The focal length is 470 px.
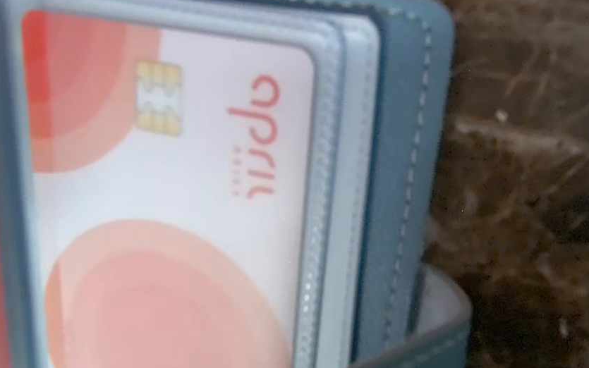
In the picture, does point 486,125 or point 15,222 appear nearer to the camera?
point 486,125

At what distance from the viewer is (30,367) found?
111 millimetres

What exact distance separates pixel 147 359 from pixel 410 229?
0.06 metres

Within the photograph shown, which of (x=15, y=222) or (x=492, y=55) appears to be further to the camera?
(x=15, y=222)

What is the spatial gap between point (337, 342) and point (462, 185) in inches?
1.31

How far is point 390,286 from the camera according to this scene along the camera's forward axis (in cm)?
8.0

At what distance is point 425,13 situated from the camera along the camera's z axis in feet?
0.23

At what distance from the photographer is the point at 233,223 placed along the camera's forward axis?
0.273ft

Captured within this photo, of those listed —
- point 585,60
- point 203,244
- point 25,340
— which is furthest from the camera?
point 25,340

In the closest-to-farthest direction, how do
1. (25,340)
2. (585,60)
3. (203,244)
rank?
(585,60) < (203,244) < (25,340)

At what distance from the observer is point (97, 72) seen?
0.283 feet

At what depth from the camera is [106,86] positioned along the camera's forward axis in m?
0.09

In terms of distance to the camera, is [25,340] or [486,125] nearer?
[486,125]

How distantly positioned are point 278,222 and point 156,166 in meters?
0.02

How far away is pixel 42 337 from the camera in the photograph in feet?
0.35

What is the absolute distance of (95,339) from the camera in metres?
0.10

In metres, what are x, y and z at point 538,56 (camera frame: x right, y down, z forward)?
(0.038, -0.019, 0.069)

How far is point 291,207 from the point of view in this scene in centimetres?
7.8

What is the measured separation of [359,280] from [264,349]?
0.071ft

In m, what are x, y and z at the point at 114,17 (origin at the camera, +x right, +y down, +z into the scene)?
(-0.028, -0.025, 0.083)

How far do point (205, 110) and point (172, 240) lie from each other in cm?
2.3

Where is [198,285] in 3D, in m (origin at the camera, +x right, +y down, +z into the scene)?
(-0.016, 0.017, 0.089)

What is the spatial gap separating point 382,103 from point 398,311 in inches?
1.31
